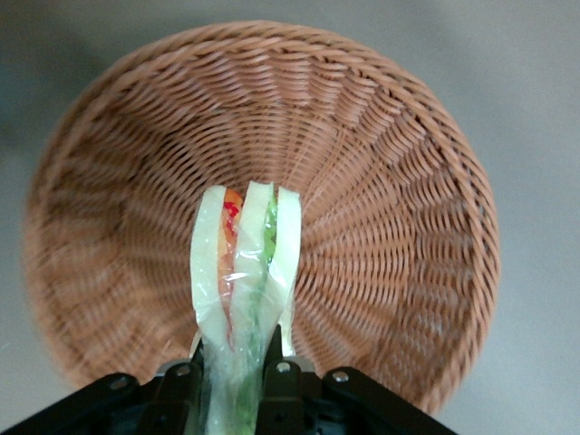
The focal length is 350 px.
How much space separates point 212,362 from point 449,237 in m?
0.168

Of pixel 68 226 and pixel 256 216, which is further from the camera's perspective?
pixel 68 226

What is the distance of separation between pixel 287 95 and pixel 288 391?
0.183 meters

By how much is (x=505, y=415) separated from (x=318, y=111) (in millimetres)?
292

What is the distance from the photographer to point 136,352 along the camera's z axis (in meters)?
0.259

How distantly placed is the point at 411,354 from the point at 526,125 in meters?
0.184

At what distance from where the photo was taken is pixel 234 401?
0.125 m

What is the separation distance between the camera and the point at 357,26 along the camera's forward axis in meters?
0.242

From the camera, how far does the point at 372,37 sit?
24.3 cm

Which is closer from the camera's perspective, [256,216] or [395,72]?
[256,216]

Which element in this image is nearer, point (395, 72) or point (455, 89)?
point (395, 72)

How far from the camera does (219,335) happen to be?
13.3cm

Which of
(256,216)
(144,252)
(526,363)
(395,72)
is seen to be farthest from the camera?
(526,363)

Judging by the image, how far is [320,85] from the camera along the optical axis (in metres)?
0.216

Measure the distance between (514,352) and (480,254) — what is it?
134 mm

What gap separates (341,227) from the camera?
0.817 feet

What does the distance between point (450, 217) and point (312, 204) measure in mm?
90

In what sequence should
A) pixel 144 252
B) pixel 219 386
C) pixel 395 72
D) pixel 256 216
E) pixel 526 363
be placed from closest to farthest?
1. pixel 219 386
2. pixel 256 216
3. pixel 395 72
4. pixel 144 252
5. pixel 526 363

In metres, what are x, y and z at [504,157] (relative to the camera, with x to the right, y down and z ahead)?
(0.155, -0.048, 0.256)

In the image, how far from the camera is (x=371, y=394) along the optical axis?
10.1 cm

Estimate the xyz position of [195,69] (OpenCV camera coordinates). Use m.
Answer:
(-0.058, -0.091, 0.207)

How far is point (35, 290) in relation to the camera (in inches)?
8.76

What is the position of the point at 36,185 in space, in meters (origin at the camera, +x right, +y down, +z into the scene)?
(-0.154, -0.022, 0.210)
